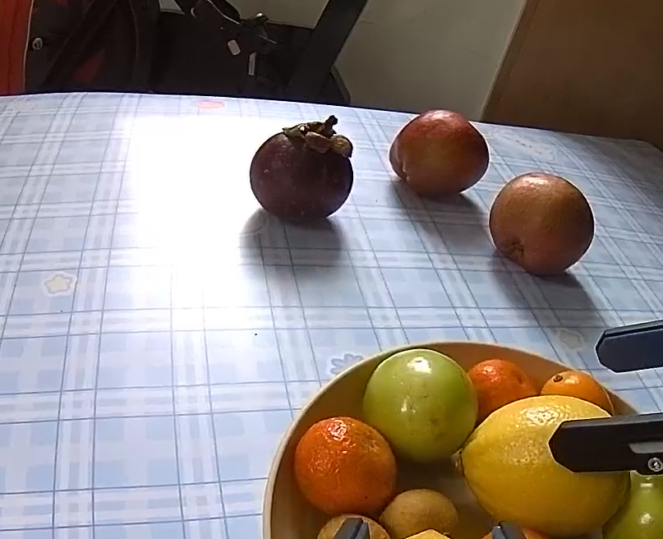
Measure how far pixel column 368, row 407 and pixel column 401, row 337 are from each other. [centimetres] 8.8 centimetres.
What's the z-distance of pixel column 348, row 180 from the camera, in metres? 0.360 metres.
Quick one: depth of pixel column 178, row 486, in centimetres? 20.8 centimetres.
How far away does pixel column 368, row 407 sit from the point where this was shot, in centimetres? 20.9 centimetres.
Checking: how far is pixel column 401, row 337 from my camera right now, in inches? 11.5 inches.
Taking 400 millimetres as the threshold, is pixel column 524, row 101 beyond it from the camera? Yes.
